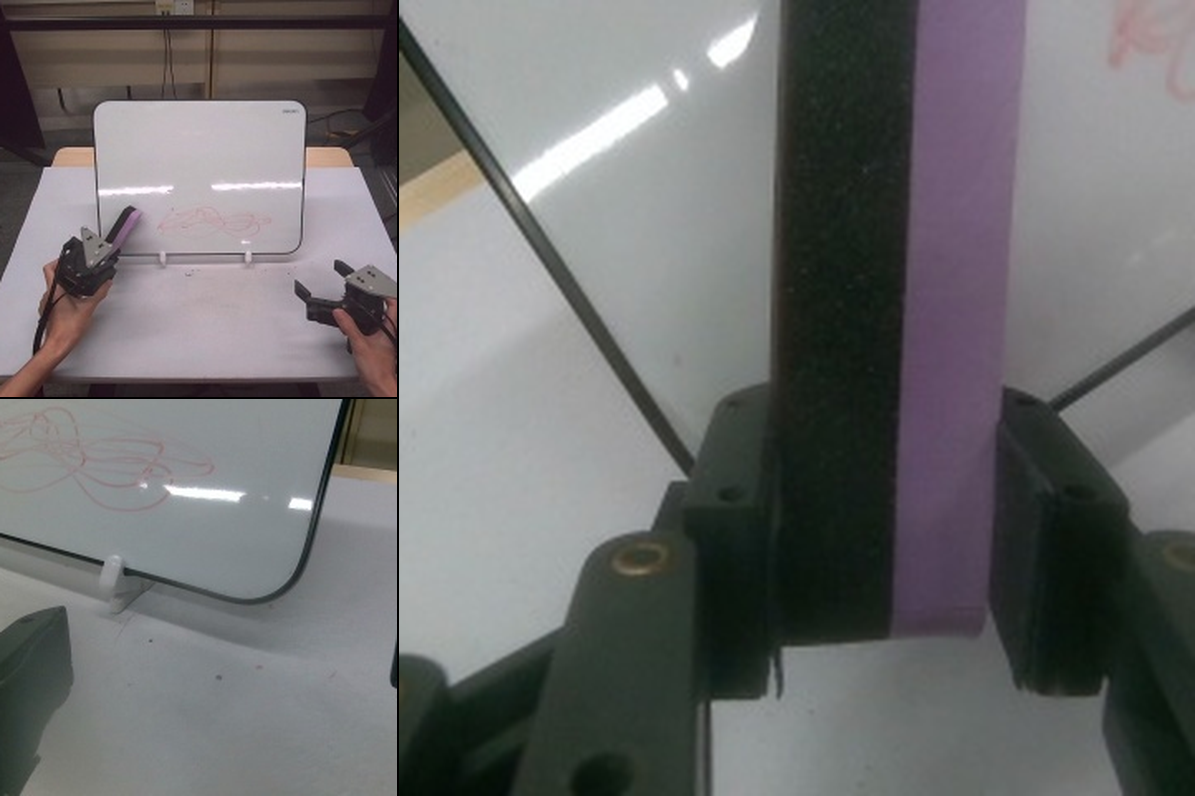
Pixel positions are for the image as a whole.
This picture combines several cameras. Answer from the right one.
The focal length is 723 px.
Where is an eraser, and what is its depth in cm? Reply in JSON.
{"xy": [898, 300], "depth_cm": 8.5}
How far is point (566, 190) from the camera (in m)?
0.13
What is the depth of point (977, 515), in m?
0.09
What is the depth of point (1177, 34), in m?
0.14
